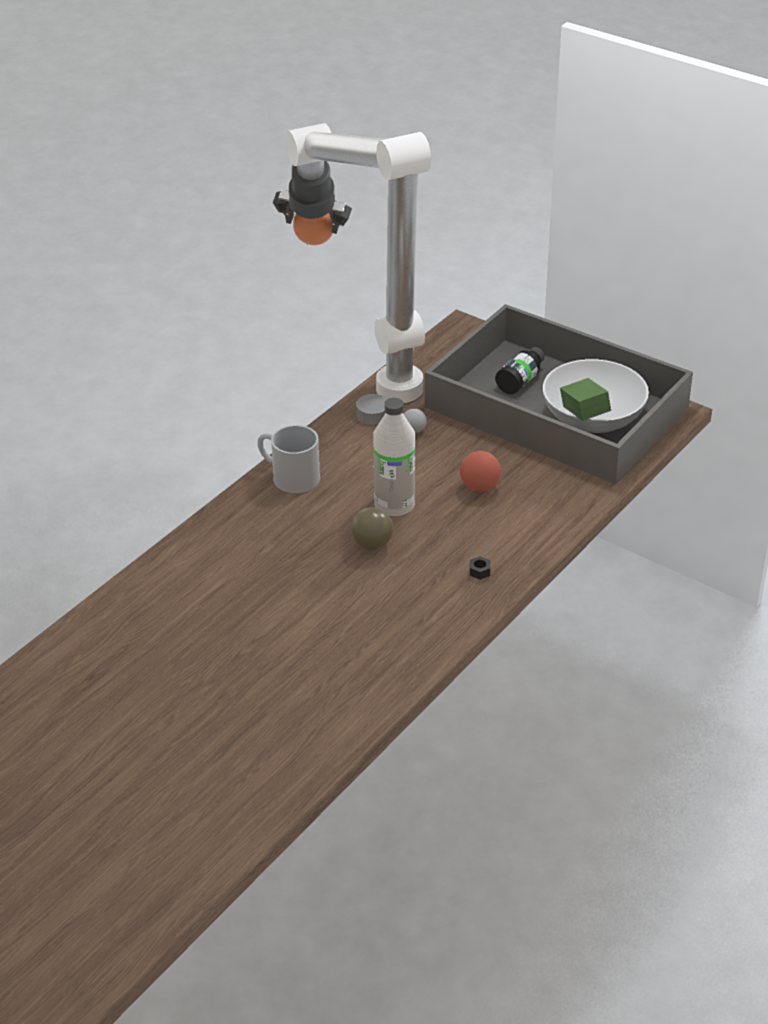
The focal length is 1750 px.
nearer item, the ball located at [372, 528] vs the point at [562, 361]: the ball located at [372, 528]
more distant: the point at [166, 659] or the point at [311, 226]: the point at [311, 226]
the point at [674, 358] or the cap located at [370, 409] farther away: the point at [674, 358]
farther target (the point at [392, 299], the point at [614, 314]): the point at [614, 314]
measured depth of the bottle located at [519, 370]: 3.05 m
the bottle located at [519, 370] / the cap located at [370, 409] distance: 0.27 m
